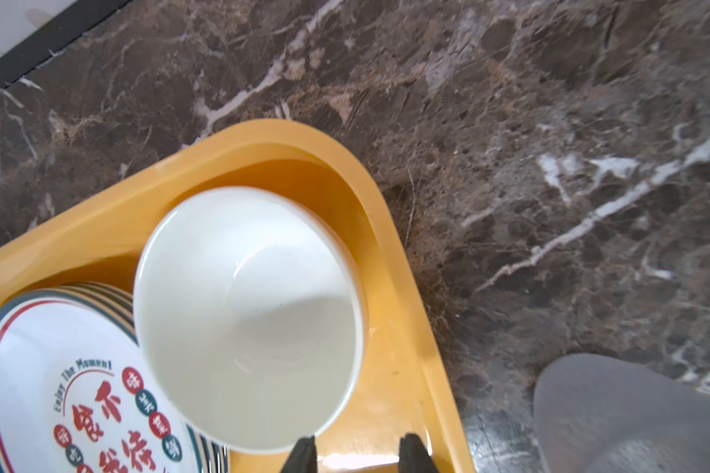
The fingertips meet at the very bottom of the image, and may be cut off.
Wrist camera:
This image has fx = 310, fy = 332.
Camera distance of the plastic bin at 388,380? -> Somewhere near 19.5 cm.
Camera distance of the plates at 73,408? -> Somewhere near 22.7 cm.
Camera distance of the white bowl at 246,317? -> Somewhere near 18.0 cm.
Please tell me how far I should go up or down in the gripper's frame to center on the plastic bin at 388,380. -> It's 5.5 cm down.
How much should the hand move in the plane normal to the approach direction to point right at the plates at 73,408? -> It's 20.7 cm left and 9.6 cm down.
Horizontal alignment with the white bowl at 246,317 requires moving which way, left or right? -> It's left for the white bowl at 246,317.
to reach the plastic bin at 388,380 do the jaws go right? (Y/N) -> Y
